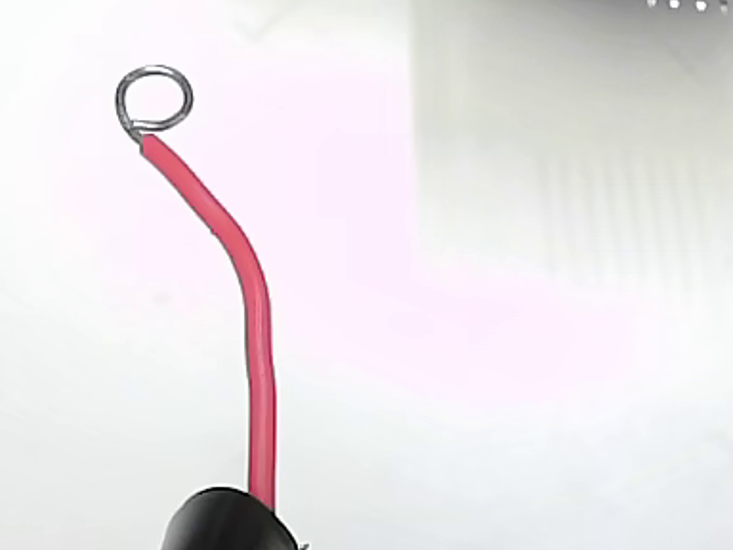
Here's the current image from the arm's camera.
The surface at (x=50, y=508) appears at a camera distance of 0.277 m.
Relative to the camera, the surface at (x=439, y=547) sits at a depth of 0.274 m.
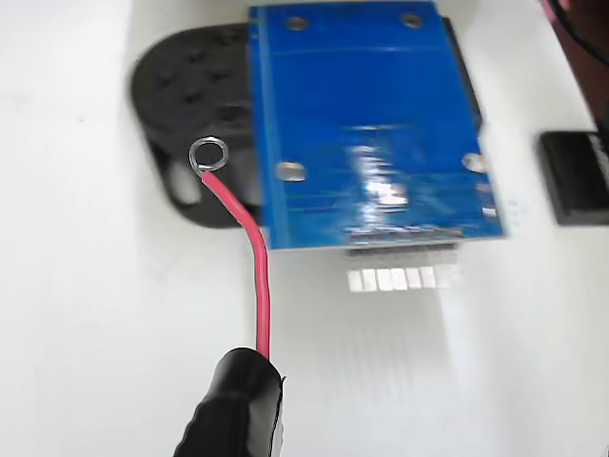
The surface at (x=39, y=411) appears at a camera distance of 0.263 m.
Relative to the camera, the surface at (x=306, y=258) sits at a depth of 0.299 m.
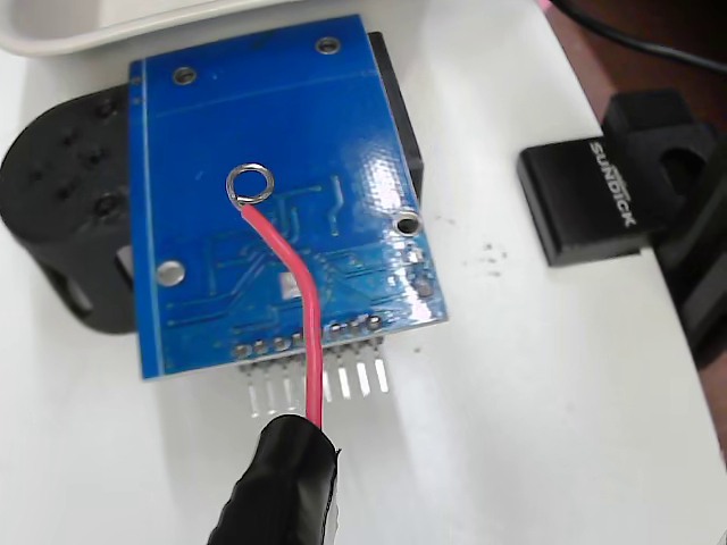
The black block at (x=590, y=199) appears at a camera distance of 0.305 m.
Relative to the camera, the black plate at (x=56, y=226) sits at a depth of 0.234 m.
